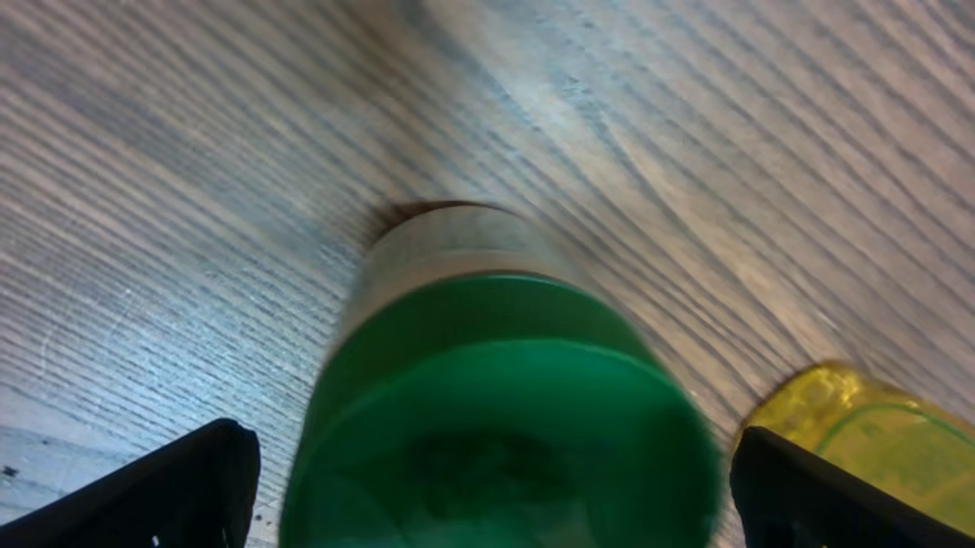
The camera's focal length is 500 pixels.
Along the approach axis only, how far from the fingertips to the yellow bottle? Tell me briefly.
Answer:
It's 0.040 m.
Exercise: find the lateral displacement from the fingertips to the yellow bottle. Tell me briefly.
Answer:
Looks like 0.118 m right.
